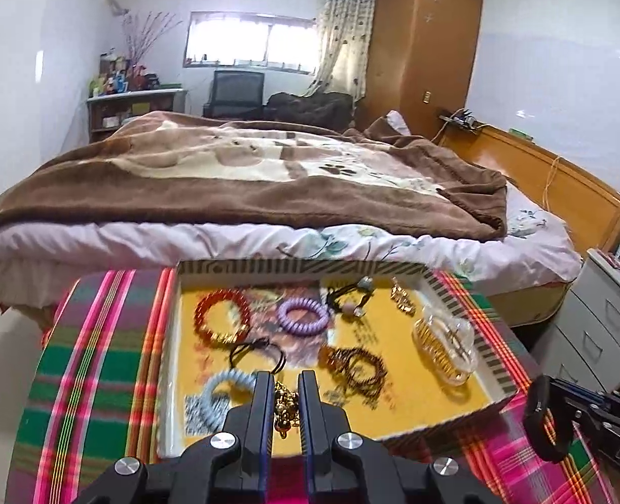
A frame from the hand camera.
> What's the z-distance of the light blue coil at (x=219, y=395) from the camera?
22.6 centimetres
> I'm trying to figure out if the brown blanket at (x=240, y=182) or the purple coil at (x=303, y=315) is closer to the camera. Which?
the purple coil
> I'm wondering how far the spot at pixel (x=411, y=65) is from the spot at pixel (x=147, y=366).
224.7 centimetres
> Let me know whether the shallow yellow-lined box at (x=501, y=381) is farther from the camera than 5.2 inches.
yes
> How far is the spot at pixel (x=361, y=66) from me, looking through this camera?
232.8 centimetres
